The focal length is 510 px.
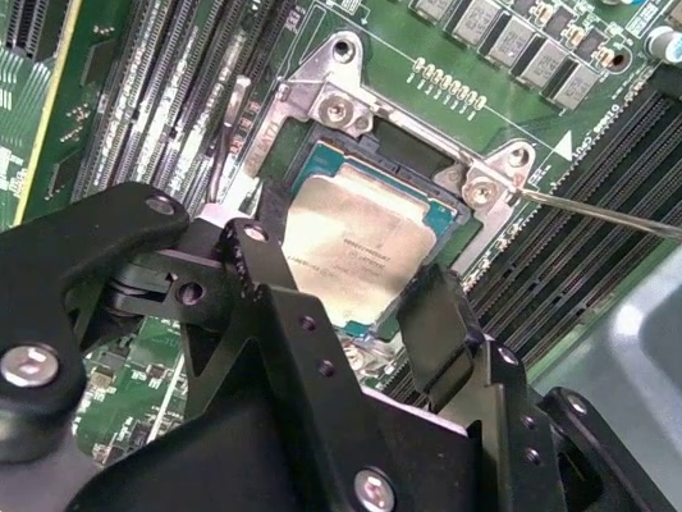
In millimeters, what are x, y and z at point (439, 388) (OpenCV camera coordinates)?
(24, 32, 122)

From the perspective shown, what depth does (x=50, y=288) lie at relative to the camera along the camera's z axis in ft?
0.23

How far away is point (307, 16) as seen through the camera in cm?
12.4

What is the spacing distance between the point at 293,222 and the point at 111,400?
108 mm

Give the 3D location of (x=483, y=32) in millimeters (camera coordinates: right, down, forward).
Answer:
(33, -53, 122)

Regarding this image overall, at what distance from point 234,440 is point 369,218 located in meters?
0.09

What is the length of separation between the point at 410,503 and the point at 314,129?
0.10 meters

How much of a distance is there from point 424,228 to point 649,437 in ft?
0.28

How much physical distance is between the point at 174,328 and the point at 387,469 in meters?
0.12

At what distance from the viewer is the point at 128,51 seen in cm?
12.5

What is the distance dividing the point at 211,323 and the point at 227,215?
3.0 centimetres

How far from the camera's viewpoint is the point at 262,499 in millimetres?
62

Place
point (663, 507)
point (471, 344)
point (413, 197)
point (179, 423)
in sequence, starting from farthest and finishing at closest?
point (179, 423)
point (413, 197)
point (471, 344)
point (663, 507)

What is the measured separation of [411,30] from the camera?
0.415ft

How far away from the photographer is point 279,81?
0.429ft

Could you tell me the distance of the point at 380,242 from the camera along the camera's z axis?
0.485 ft

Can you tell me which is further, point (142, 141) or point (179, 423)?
point (179, 423)

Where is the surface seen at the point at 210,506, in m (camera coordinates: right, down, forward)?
(-0.016, 0.030, 0.059)

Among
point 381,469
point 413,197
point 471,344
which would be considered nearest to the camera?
point 381,469

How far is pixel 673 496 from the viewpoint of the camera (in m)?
0.13

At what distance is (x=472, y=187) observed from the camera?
0.462 feet

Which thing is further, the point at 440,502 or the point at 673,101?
the point at 673,101
